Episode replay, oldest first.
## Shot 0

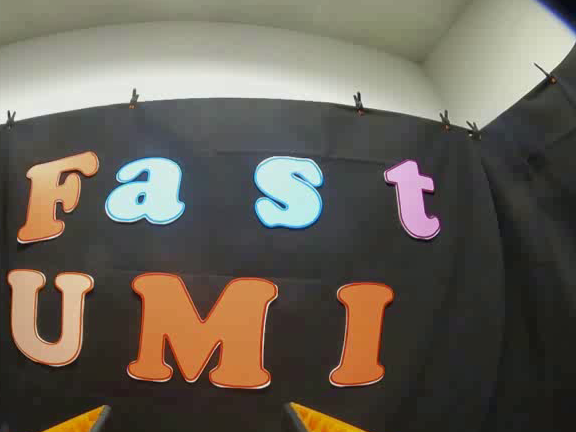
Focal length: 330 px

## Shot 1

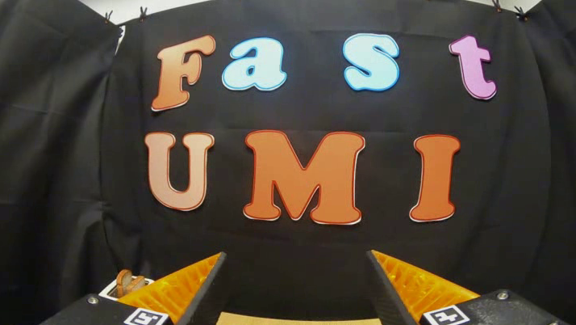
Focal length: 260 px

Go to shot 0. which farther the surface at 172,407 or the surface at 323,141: The surface at 323,141.
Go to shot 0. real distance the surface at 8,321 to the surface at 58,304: 201 mm.
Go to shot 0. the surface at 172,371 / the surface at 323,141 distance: 784 mm.
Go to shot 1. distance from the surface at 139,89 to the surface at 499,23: 1410 mm.
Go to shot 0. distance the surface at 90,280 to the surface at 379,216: 755 mm.
